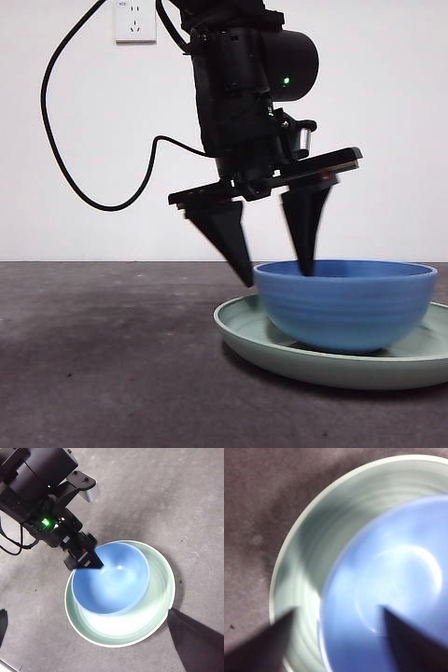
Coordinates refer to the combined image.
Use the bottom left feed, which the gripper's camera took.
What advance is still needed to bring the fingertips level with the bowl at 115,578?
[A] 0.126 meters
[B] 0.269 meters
B

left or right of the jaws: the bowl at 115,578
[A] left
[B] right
B

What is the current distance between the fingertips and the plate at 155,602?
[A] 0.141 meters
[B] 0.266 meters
B

